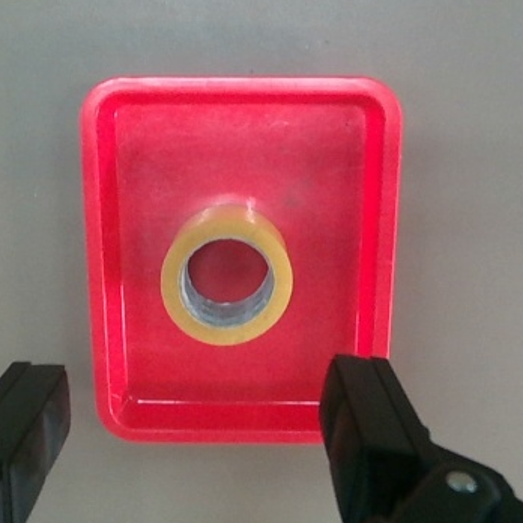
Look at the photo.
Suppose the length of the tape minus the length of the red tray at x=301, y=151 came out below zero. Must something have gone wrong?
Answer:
no
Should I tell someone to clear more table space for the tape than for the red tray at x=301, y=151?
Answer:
no
